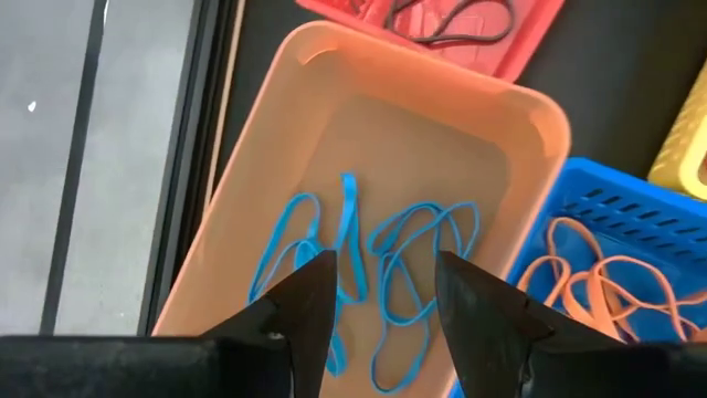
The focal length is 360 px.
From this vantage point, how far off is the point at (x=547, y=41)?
roughly 19.6 centimeters
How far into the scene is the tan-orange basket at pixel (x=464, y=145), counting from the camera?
roughly 19.9 centimeters
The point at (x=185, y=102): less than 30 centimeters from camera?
yep
